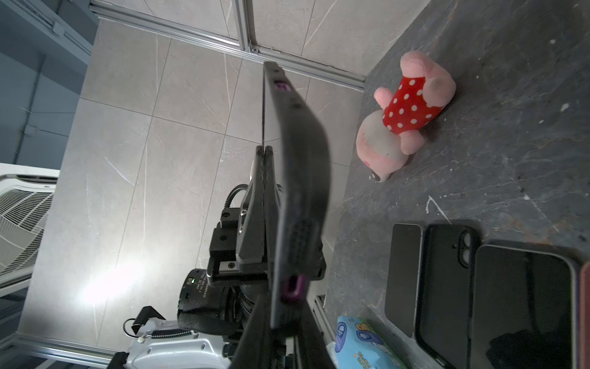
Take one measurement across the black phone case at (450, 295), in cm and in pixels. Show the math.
Real size ≈ 6.5 cm
Edge pixels: (418, 292), (470, 298)
Size in the image = √((470 - 418)² + (298 - 292)²) = 52 px
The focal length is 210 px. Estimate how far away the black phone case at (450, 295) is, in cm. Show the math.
Depth = focal length · real size / size in the image = 210 · 6.5 / 52 = 26.2 cm
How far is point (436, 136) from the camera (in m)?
0.32
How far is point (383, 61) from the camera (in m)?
0.57
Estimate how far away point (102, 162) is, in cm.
67.8
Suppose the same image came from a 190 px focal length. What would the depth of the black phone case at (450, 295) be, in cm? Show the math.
Depth = focal length · real size / size in the image = 190 · 6.5 / 52 = 23.8 cm
